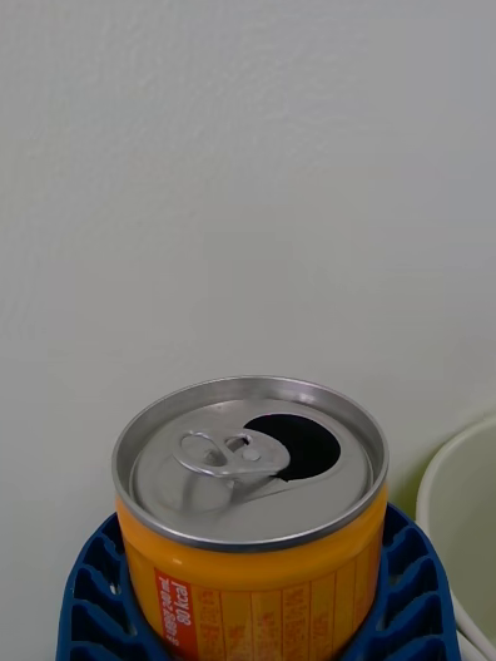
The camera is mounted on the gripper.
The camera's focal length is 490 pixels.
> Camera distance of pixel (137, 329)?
7.5 in.
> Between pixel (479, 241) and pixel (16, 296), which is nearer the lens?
Pixel (16, 296).
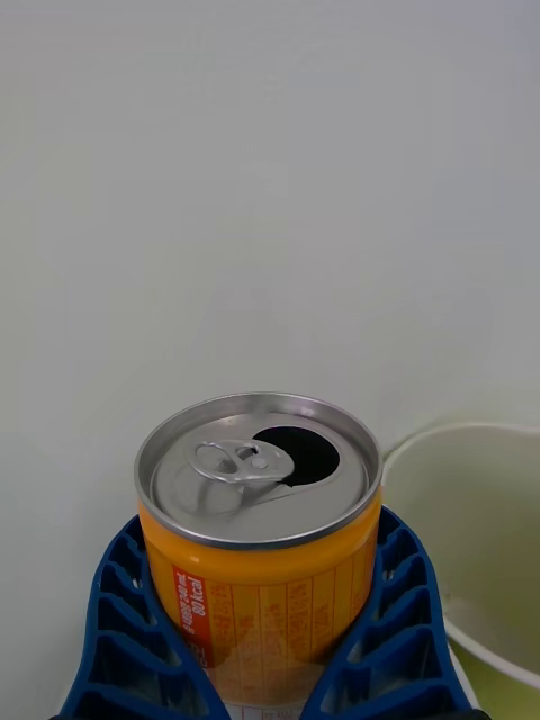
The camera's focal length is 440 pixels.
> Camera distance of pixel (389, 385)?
12.8 in.
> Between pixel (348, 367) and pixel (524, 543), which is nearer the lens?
Pixel (348, 367).
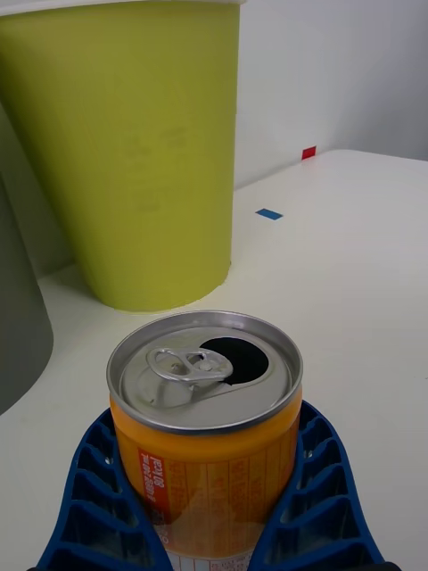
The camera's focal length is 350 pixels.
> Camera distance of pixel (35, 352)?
10.7 in.
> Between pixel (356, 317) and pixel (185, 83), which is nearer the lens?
Pixel (185, 83).
